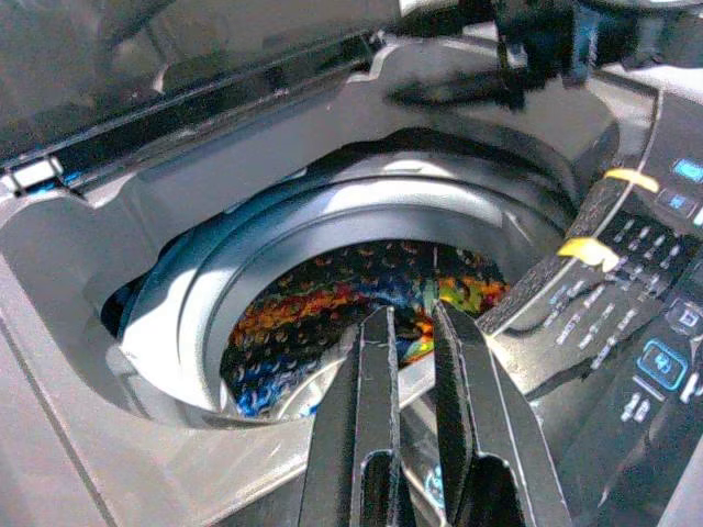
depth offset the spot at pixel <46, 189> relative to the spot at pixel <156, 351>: -5.9 cm
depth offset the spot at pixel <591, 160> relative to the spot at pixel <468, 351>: 29.4 cm
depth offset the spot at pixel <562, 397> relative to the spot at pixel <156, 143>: -19.7 cm
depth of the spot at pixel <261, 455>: 15.6 cm
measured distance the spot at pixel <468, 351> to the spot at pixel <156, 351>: 33.5 cm
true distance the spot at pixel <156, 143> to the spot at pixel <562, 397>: 34.4 cm
